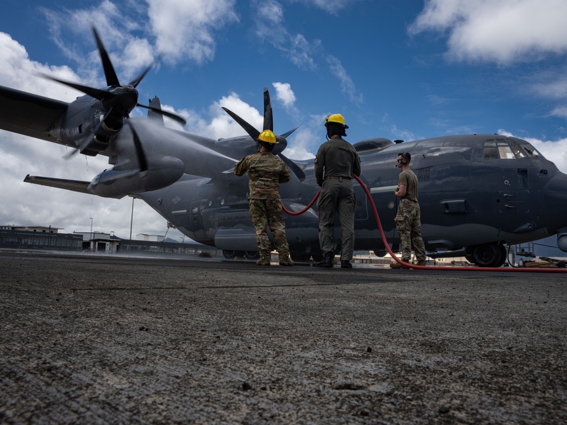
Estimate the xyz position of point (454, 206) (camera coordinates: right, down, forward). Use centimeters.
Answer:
(332, -12, 807)

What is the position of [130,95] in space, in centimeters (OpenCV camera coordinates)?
(-292, -224, 814)

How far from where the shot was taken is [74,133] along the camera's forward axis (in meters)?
8.75

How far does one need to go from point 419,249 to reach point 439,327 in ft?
18.8

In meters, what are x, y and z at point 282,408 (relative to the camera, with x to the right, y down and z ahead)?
(0.00, 0.29, 0.62)

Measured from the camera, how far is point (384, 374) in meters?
0.79

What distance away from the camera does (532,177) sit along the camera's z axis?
773 cm

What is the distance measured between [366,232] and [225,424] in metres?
8.84

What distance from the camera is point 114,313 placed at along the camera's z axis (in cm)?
139

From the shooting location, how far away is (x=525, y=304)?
1.97 m

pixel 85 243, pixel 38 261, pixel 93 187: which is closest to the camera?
pixel 38 261

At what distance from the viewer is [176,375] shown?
29.9 inches

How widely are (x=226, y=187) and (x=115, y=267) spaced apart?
7996mm

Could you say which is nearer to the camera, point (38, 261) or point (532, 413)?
point (532, 413)

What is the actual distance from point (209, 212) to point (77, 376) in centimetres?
1185

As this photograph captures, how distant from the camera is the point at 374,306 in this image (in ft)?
6.02

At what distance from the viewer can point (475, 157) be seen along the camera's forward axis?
8.13m

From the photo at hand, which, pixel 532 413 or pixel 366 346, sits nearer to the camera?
pixel 532 413

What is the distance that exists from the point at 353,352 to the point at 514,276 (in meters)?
4.21

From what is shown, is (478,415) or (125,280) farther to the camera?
(125,280)

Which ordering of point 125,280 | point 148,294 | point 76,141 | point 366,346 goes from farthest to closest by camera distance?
1. point 76,141
2. point 125,280
3. point 148,294
4. point 366,346

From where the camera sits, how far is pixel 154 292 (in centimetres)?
203

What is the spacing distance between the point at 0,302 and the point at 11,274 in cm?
137
